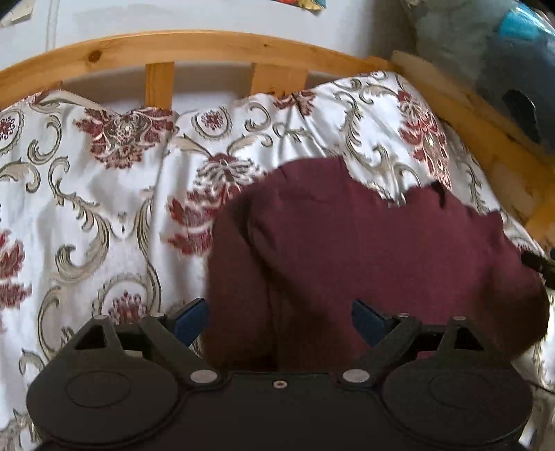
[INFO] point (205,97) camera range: 0.41 m
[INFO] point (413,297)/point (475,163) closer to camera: Point (413,297)
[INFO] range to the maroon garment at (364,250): 0.27 m
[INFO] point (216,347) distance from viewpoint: 0.19 m
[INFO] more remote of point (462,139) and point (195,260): Point (462,139)
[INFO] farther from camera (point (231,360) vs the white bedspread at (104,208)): The white bedspread at (104,208)
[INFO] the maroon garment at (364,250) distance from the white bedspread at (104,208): 0.29 m
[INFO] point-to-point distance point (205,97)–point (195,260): 0.33 m
